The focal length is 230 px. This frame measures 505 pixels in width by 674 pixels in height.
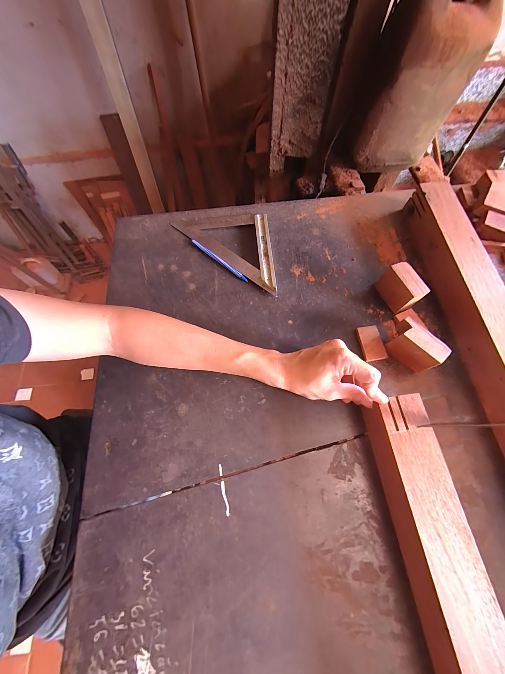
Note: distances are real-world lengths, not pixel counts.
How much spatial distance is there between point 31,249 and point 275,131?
4.870ft

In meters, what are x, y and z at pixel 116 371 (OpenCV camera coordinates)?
(-0.210, 0.053, 0.357)

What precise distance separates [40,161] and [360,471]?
5.252 feet

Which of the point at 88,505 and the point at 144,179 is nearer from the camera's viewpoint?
the point at 88,505

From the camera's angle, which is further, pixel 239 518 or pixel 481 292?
pixel 481 292

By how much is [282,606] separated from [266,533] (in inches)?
2.63

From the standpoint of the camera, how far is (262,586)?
26.5 centimetres

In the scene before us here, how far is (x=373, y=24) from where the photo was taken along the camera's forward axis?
446mm

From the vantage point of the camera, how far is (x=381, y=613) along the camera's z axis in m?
0.256

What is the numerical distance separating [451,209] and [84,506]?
71.8 cm

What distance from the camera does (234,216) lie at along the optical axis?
1.553 feet

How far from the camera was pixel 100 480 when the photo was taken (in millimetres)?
305

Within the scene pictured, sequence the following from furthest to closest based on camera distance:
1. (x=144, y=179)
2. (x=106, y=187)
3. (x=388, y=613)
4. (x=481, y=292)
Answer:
(x=106, y=187) > (x=144, y=179) > (x=481, y=292) > (x=388, y=613)

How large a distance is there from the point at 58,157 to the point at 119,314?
1251 millimetres

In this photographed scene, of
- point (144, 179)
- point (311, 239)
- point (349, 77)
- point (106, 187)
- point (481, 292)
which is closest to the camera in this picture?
point (481, 292)

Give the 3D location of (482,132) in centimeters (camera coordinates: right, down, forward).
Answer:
(119.3, -105.9, 120.3)

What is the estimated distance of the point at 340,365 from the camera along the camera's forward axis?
27.7 centimetres

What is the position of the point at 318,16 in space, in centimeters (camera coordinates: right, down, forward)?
(12.2, -59.3, 42.9)

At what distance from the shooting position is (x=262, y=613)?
25.6 cm

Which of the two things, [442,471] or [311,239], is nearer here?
[442,471]

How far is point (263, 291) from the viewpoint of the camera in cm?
40.8

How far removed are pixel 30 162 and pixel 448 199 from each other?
1539mm

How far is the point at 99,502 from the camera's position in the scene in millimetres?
297
